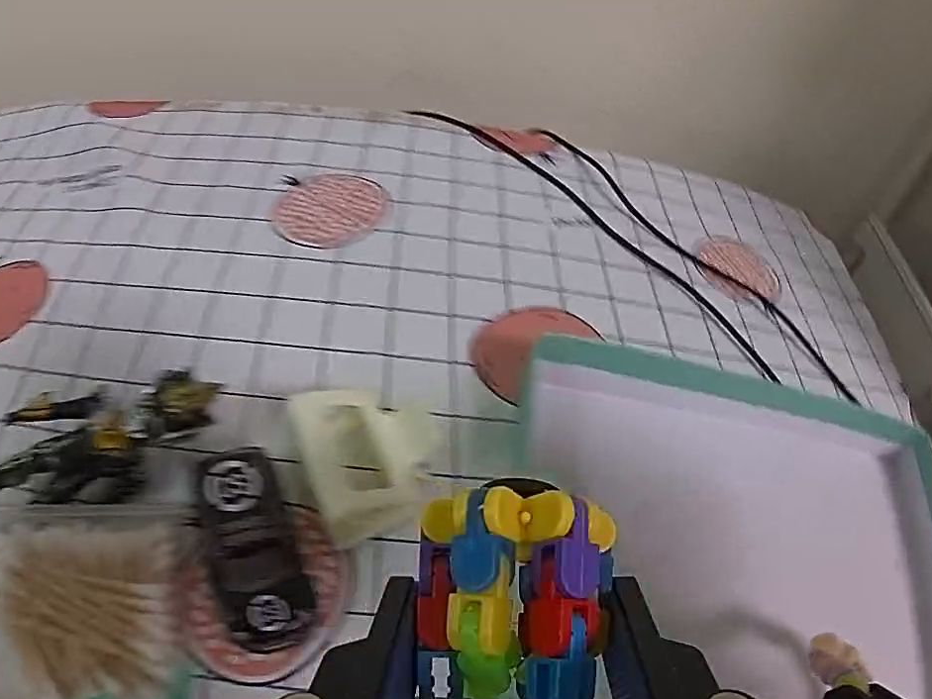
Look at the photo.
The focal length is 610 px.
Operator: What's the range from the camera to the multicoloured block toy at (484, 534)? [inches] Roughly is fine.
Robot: 4 inches
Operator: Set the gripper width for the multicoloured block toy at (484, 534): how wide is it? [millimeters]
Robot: 33 millimeters
